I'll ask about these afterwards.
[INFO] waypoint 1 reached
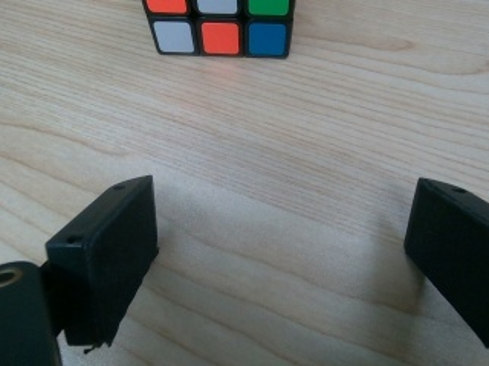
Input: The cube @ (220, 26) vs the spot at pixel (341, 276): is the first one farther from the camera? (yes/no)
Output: Yes.
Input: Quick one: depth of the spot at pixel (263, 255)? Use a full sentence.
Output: Along the camera's viewing axis, the spot at pixel (263, 255) is 100 mm out.
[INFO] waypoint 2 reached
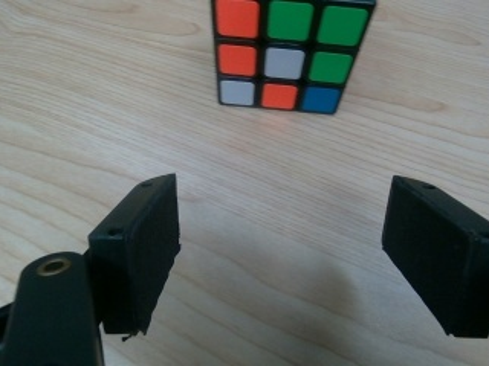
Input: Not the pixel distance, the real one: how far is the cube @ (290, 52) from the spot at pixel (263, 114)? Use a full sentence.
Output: The real-world distance between the cube @ (290, 52) and the spot at pixel (263, 114) is approximately 35 mm.
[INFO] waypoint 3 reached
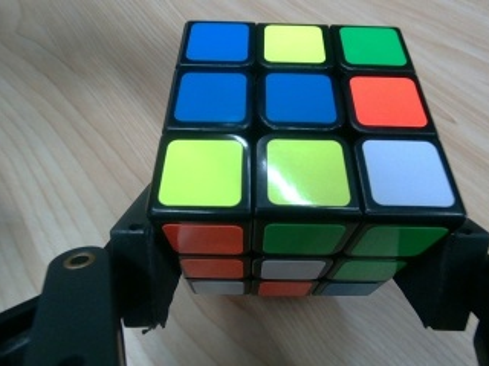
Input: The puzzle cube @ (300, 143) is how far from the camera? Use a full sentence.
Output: From the lens, the puzzle cube @ (300, 143) is about 58 mm away.
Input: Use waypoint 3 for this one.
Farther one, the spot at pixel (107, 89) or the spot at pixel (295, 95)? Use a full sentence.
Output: Out of the spot at pixel (107, 89) and the spot at pixel (295, 95), the one further from the camera is the spot at pixel (107, 89).
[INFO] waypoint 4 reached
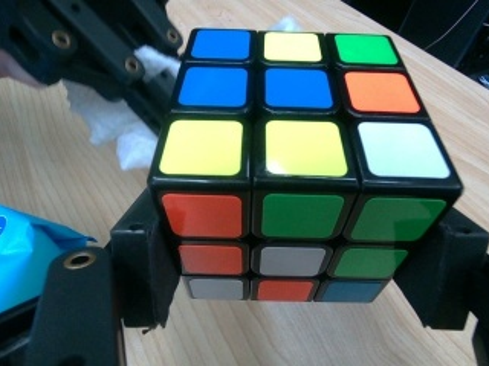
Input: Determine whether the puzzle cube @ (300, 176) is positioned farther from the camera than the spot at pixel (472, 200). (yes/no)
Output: No.
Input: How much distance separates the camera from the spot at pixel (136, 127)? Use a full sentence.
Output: The depth at the spot at pixel (136, 127) is 143 mm.
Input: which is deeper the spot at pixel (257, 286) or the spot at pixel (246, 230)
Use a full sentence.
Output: When the spot at pixel (257, 286) and the spot at pixel (246, 230) are compared by camera distance, the farther is the spot at pixel (257, 286).
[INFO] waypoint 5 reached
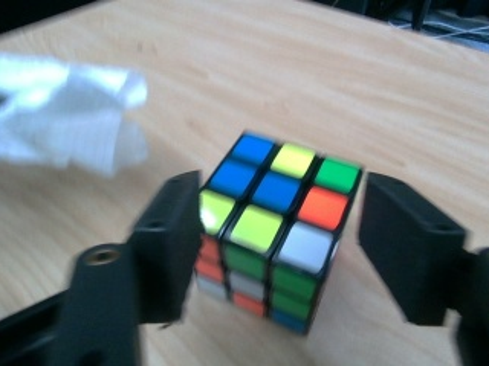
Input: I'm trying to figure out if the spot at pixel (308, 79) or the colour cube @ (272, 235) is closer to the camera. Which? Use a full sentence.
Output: Of the colour cube @ (272, 235) and the spot at pixel (308, 79), the one nearer the lens is the colour cube @ (272, 235).
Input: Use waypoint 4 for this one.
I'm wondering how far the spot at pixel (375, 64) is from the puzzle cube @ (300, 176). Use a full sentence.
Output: From the puzzle cube @ (300, 176) to the spot at pixel (375, 64) it is 35 mm.
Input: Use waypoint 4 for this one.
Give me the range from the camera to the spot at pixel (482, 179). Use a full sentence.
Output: The spot at pixel (482, 179) is at a depth of 257 mm.
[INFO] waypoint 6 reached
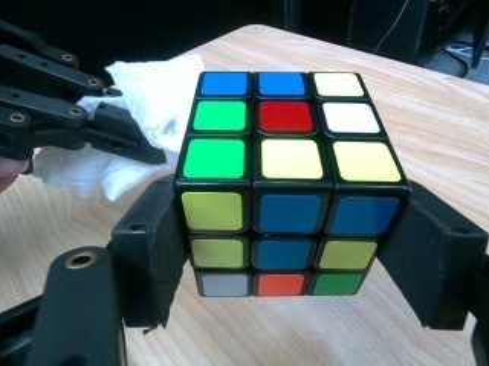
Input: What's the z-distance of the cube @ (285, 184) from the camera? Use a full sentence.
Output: The picture puts the cube @ (285, 184) at a depth of 69 mm.
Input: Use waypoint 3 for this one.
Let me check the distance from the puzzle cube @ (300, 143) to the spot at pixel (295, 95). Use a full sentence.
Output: Measured in 3D, the distance from the puzzle cube @ (300, 143) to the spot at pixel (295, 95) is 12 mm.
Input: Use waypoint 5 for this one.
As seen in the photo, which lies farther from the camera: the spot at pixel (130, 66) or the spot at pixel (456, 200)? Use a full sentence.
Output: Between the spot at pixel (130, 66) and the spot at pixel (456, 200), the one lying at greater depth is the spot at pixel (130, 66).
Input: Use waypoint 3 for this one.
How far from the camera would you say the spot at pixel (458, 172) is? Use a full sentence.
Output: From where the picture was taken, the spot at pixel (458, 172) is about 161 mm away.
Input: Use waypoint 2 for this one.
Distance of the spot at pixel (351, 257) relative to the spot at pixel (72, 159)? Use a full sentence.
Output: The spot at pixel (351, 257) lies at a distance from the spot at pixel (72, 159) of about 120 mm.
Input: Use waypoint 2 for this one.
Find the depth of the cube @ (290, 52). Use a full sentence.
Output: The z-distance from the camera to the cube @ (290, 52) is 126 mm.
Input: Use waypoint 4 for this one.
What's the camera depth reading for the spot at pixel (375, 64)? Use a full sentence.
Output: The spot at pixel (375, 64) is at a depth of 70 mm.
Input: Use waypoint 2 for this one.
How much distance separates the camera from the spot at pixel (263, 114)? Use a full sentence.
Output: The distance from the camera to the spot at pixel (263, 114) is 155 mm.
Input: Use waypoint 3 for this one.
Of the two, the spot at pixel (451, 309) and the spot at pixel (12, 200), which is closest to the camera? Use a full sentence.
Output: For the spot at pixel (451, 309) versus the spot at pixel (12, 200), closer to the camera is the spot at pixel (451, 309).
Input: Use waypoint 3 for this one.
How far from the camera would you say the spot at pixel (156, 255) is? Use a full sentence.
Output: The distance from the camera to the spot at pixel (156, 255) is 64 mm.
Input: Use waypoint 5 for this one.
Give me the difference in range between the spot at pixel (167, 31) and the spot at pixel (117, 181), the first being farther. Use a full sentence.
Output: Relative to the spot at pixel (117, 181), the spot at pixel (167, 31) is further back by 147 mm.
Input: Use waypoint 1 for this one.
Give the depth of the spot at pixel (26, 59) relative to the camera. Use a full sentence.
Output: The range from the camera to the spot at pixel (26, 59) is 142 mm.
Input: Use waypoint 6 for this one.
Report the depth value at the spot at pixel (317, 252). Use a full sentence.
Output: The spot at pixel (317, 252) lies at roughly 85 mm from the camera.
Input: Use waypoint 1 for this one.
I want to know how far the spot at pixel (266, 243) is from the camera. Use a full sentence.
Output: The spot at pixel (266, 243) is at a depth of 102 mm.
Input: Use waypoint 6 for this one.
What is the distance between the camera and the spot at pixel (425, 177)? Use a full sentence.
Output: Measured from the camera, the spot at pixel (425, 177) is 254 mm away.
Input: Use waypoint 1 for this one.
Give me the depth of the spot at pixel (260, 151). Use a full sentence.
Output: The z-distance from the camera to the spot at pixel (260, 151) is 118 mm.
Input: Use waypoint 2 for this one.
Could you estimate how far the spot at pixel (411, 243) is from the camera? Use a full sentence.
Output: From the lens, the spot at pixel (411, 243) is about 85 mm away.
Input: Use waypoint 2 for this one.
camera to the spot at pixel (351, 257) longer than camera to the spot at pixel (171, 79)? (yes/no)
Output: No.
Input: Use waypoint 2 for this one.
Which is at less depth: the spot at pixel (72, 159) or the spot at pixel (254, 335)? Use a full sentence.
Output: Looking at the spot at pixel (72, 159) and the spot at pixel (254, 335), the camera sits closer to the spot at pixel (254, 335).
